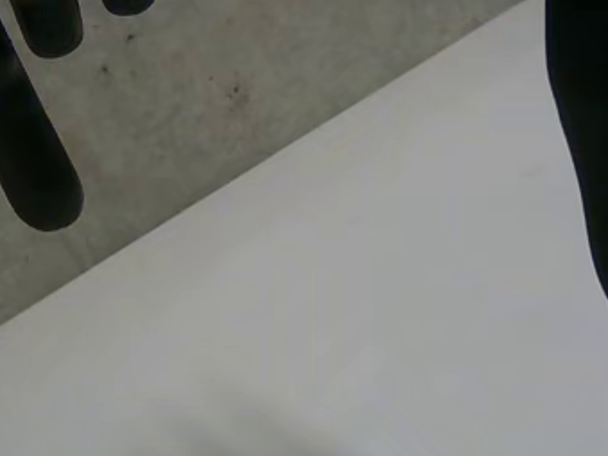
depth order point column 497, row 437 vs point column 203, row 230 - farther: Point column 203, row 230.
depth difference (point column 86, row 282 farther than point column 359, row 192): 8 cm.
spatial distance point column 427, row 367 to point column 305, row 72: 50 cm.
